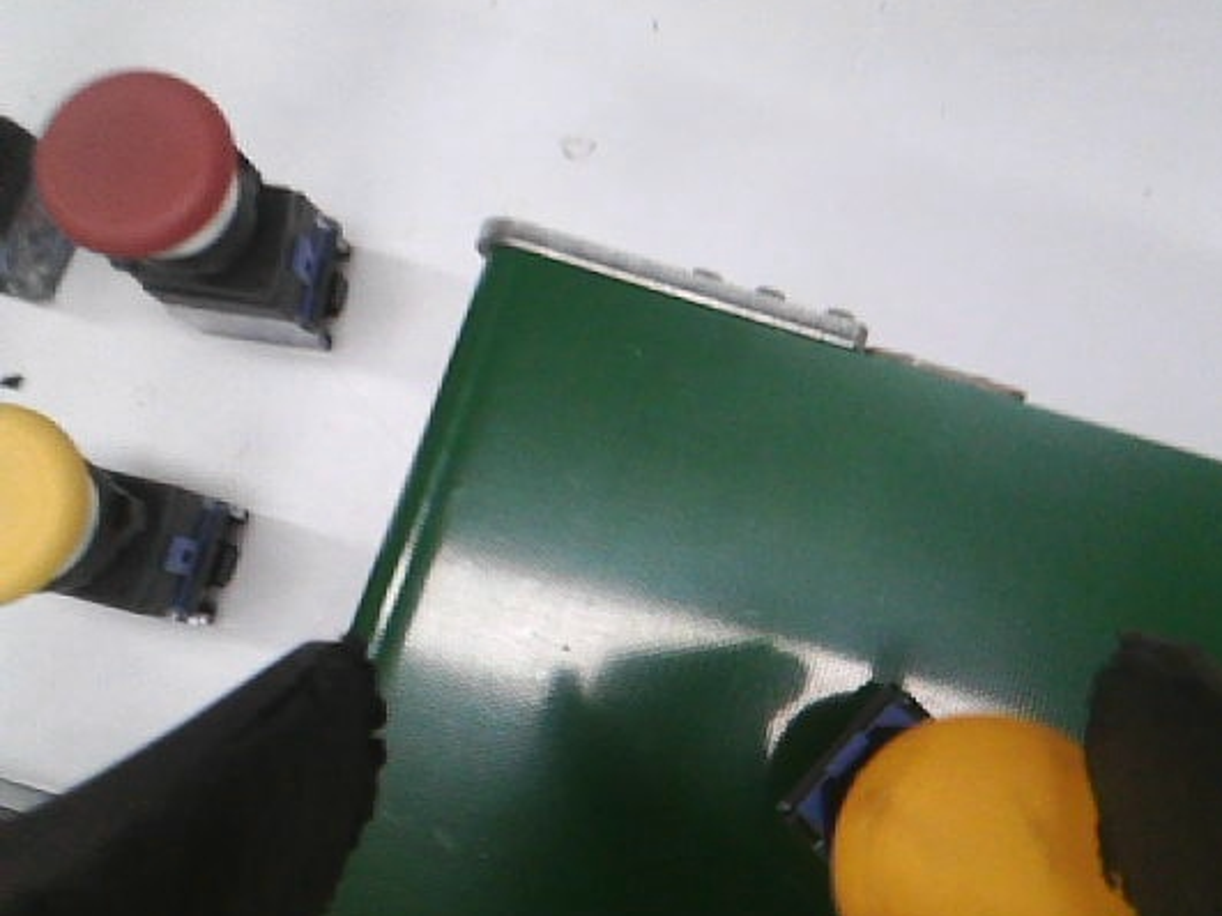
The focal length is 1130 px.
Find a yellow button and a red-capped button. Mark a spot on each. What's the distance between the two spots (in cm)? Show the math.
Yellow button: at (49, 500), depth ≈ 21.6 cm
Red-capped button: at (134, 155), depth ≈ 22.9 cm
Gap in the image plane ≈ 7.0 cm
Depth gap = 22.9 - 21.6 = 1.3 cm
Straight-line distance = √(gap in the image plane² + depth gap²) = √(7.0² + 1.3²) = 7.1 cm
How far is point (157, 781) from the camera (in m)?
0.078
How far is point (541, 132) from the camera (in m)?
0.311
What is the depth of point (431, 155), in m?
0.307
